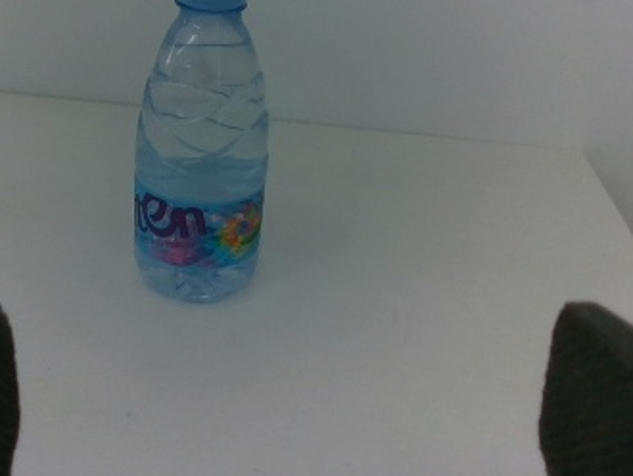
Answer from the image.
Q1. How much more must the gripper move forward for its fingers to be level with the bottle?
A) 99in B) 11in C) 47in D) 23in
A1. B

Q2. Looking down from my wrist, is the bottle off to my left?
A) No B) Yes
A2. B

